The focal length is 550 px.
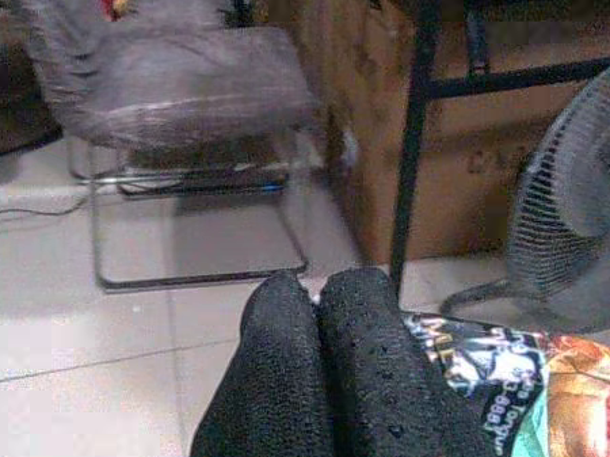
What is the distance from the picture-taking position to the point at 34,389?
977 millimetres

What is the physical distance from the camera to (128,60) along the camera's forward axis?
43.52 inches

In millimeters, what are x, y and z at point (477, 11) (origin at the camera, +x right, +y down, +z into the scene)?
(252, -317, 845)

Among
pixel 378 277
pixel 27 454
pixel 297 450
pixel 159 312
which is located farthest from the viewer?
pixel 159 312

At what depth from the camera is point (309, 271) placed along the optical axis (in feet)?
4.101

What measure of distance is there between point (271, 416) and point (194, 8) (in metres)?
1.460

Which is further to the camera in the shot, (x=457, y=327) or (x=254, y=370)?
(x=457, y=327)

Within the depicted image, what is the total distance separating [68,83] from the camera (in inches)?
35.84

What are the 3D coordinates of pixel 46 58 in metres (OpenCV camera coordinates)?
(-0.415, -0.272, 0.879)

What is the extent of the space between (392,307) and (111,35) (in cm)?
128.6

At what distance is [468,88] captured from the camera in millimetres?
859

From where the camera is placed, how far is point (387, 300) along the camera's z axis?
9.0cm

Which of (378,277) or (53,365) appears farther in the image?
(53,365)

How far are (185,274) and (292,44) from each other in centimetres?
54.5

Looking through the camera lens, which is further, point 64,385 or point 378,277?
point 64,385

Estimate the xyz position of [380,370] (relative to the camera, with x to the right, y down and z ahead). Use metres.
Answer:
(0.009, 0.017, 0.068)

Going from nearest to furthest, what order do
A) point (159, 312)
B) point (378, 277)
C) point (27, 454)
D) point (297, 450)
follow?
1. point (297, 450)
2. point (378, 277)
3. point (27, 454)
4. point (159, 312)

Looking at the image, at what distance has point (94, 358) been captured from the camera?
3.398 ft

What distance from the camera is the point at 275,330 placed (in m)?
0.073

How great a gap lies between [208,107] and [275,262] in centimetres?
43.0

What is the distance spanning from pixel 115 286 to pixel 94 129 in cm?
37.0

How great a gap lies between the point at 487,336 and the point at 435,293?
113.1 centimetres

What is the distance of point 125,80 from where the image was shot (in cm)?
103.0
